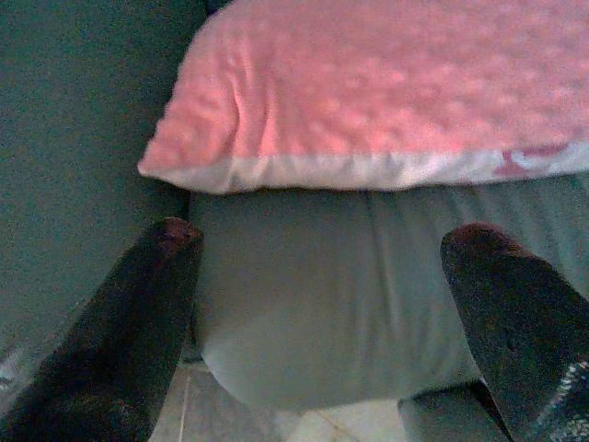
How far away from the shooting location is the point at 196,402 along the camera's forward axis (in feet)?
2.302

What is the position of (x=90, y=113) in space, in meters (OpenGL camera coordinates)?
(-0.156, 0.080, -0.274)

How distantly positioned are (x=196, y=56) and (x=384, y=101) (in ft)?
0.476

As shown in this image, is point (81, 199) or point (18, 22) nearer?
point (81, 199)

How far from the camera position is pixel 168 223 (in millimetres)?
91

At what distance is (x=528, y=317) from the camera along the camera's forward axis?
2.52 inches

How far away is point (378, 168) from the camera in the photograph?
8.91 inches

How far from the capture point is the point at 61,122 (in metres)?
0.261

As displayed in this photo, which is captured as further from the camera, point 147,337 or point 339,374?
point 339,374

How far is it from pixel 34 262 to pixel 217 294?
0.118 metres

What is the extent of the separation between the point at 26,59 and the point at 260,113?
0.207 meters

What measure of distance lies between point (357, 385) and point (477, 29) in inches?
9.95

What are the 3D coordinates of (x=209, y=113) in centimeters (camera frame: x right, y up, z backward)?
(-5.8, 6.9, -23.8)

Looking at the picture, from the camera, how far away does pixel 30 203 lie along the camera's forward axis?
0.231m

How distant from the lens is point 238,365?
276 mm

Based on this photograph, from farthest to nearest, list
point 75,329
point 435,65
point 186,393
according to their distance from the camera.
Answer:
point 186,393, point 435,65, point 75,329

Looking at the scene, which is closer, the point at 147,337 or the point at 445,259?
the point at 147,337

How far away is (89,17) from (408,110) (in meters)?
0.301

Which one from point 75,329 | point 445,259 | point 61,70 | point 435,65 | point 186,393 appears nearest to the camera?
point 75,329

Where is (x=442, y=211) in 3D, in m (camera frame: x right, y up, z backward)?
(0.099, 0.007, -0.260)

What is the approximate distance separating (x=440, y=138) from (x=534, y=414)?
170mm

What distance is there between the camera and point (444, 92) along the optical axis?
0.203 m

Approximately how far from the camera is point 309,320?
261 millimetres
